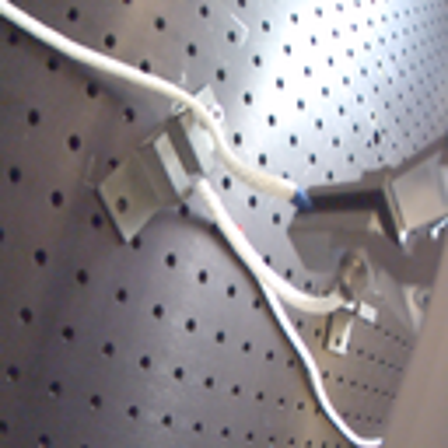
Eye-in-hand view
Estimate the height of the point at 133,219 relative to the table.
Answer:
0.0 cm
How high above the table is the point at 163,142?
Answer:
3.0 cm
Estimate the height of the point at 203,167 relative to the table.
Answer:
2.7 cm
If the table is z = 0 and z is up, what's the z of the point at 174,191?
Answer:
2.6 cm
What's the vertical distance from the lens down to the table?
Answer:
19.8 cm
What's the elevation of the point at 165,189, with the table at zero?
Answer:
1.9 cm
